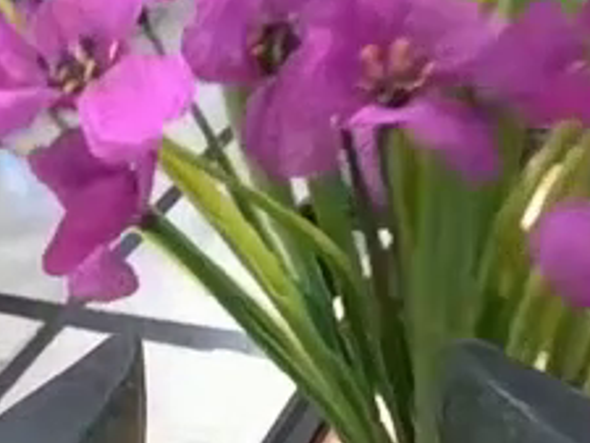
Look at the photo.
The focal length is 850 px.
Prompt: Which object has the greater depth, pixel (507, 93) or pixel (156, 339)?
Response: Pixel (156, 339).

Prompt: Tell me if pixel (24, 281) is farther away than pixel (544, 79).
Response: Yes.

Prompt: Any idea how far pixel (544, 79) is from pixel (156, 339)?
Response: Around 1.99 meters.

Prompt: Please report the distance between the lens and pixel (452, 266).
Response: Around 0.14 meters.

